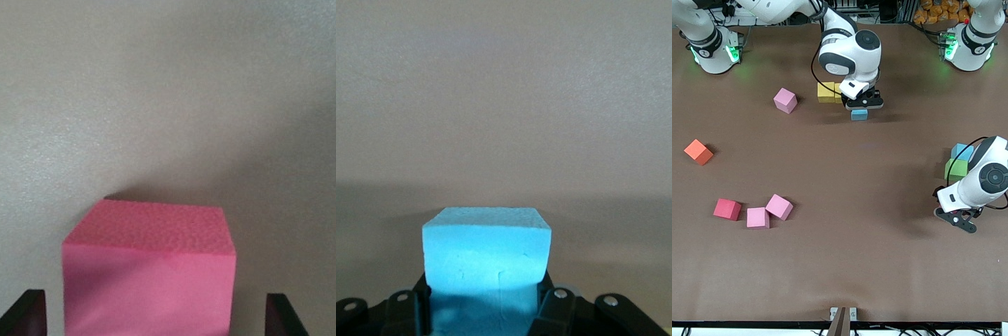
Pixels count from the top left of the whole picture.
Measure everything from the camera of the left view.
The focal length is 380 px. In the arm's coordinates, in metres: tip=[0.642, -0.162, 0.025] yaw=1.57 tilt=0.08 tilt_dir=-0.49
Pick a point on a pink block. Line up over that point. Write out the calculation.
Pink block: pixel (150, 306)
Spot straight below the gripper: (156, 312)
Error right in the image ≈ 0.001 m
Error up in the image ≈ 0.020 m
Image right, in the arm's axes = (cos(yaw), sin(yaw)) = (cos(1.57), sin(1.57)) = (0.001, 1.000)
Image up, in the arm's axes = (-sin(yaw), cos(yaw)) = (-1.000, 0.001)
Move = error right * image right + error up * image up = 0.001 * (0.001, 1.000) + 0.020 * (-1.000, 0.001) = (-0.020, 0.001) m
Target = tip + move = (0.642, -0.162) + (-0.020, 0.001) = (0.622, -0.161) m
Distance to move = sqrt((-0.020)^2 + 0.001^2) = 0.02002 m
Lined up already (within 0.02 m)? 0.02002 >= 0.02, so no
